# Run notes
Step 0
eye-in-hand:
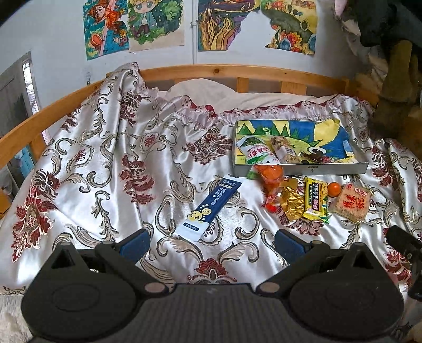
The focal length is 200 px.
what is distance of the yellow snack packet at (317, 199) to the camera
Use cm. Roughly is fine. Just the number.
36
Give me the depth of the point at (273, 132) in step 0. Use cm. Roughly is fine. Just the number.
59
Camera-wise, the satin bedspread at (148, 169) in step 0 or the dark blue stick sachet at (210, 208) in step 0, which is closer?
dark blue stick sachet
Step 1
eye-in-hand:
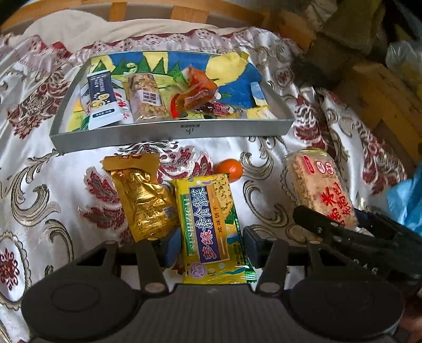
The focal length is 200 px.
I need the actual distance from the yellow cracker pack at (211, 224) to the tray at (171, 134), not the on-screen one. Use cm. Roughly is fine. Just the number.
13
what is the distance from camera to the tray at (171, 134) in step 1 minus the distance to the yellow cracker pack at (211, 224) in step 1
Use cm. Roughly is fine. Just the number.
8
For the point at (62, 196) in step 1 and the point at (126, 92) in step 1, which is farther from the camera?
point at (126, 92) in step 1
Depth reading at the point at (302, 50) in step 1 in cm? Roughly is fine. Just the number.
41
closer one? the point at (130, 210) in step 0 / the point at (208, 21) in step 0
point at (130, 210) in step 0
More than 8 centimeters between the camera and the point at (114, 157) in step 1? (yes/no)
Yes.
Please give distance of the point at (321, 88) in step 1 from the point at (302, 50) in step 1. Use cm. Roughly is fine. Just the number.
17
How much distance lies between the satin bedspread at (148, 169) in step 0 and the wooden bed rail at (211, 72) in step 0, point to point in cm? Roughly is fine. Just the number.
52
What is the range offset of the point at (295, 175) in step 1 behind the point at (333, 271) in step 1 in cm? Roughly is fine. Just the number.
13
